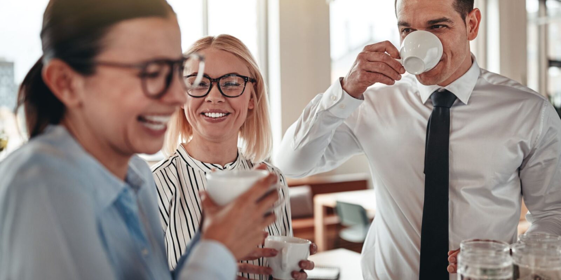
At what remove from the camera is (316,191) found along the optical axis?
609 centimetres

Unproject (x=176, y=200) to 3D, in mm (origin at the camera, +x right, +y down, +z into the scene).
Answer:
(-334, 193, 1507)

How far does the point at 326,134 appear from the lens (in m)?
1.81

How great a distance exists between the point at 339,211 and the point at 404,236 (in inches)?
123

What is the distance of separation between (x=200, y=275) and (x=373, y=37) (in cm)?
694

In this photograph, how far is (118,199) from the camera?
84 centimetres

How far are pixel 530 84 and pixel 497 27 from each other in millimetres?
1626

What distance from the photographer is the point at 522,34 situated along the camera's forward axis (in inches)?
275

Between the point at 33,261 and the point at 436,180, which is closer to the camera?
the point at 33,261

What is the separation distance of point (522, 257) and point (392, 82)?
799 millimetres

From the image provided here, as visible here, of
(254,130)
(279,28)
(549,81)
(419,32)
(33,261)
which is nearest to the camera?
(33,261)

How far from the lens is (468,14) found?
1702 mm

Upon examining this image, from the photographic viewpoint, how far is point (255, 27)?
631 centimetres

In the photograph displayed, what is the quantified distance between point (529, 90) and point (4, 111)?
504cm

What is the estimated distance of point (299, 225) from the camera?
5.36m

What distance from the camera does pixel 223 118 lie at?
62.5 inches

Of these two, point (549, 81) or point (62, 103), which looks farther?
point (549, 81)

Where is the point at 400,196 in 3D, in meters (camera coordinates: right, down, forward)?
(0.45, 0.21, 1.75)

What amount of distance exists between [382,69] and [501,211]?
0.67m

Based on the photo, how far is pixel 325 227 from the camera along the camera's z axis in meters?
5.18

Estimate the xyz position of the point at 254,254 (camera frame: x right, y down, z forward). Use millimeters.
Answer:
(-65, 282, 1147)

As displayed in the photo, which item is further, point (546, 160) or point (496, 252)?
point (546, 160)

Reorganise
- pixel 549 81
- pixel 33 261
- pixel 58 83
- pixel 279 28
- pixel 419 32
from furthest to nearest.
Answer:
1. pixel 549 81
2. pixel 279 28
3. pixel 419 32
4. pixel 58 83
5. pixel 33 261
